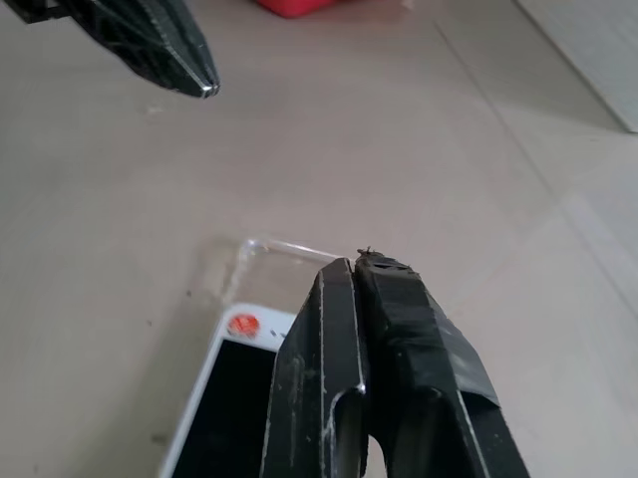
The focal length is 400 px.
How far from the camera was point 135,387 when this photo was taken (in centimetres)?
13.1

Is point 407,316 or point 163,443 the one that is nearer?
point 407,316

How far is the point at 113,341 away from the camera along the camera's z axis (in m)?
0.14

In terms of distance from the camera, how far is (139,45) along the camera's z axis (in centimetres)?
12.4

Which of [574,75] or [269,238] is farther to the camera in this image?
[574,75]

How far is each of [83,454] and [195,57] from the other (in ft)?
0.42

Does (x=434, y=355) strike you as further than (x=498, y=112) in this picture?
No

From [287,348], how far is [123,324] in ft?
0.33

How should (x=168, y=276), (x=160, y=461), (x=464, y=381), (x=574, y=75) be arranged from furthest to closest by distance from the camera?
(x=574, y=75) → (x=168, y=276) → (x=160, y=461) → (x=464, y=381)

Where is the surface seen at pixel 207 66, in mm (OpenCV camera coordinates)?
(-35, -57, 129)

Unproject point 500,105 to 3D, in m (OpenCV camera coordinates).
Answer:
(0.125, -0.090, 0.262)

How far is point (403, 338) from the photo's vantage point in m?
0.06

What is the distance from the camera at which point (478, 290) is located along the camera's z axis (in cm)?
16.7

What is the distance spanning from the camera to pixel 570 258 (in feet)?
0.61

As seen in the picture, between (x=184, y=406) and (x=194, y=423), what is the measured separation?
0.036ft

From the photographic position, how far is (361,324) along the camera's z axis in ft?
0.23

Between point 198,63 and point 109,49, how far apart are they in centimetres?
3.1

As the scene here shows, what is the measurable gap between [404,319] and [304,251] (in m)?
0.11

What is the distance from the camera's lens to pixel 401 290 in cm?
7.1

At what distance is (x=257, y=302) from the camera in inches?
6.10

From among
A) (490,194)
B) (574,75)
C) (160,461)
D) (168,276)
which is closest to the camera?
(160,461)

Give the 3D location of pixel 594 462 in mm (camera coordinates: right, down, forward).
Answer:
(95, 76, 132)
